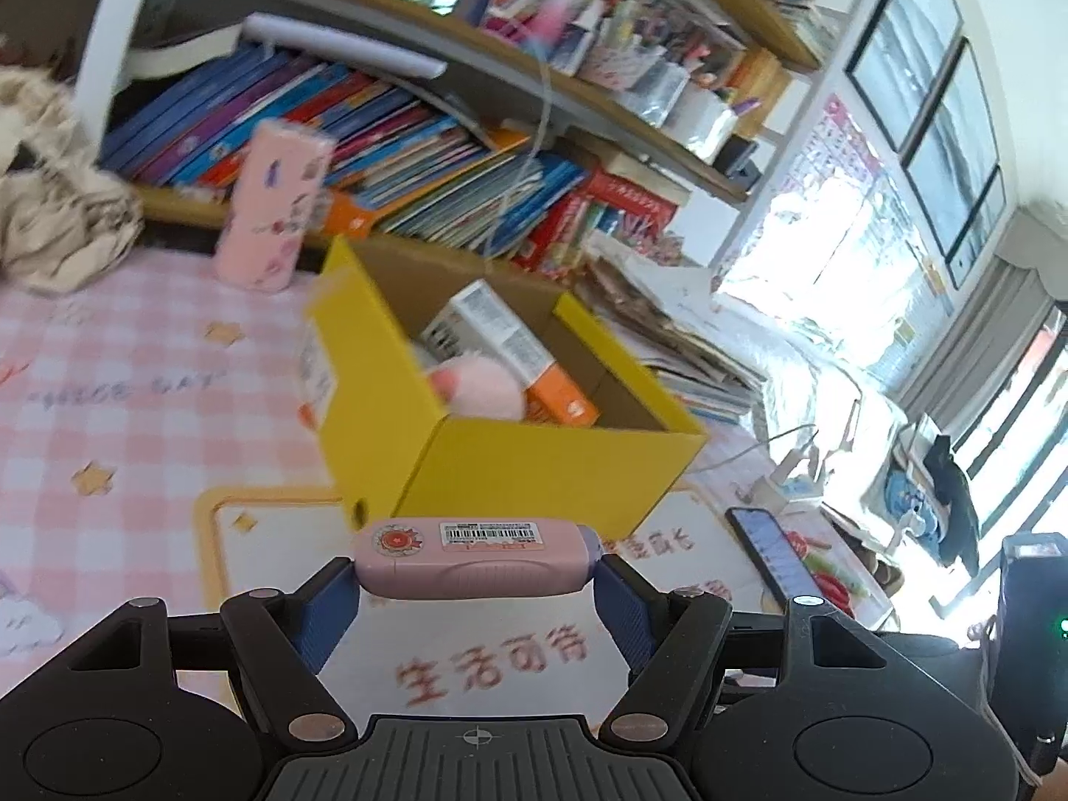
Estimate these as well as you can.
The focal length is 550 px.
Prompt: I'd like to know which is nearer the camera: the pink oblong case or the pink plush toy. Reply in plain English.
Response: It looks like the pink oblong case is nearer.

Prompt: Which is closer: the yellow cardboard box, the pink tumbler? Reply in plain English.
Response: It looks like the yellow cardboard box is nearer.

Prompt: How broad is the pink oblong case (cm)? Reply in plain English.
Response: About 2.3cm, judging by the image.

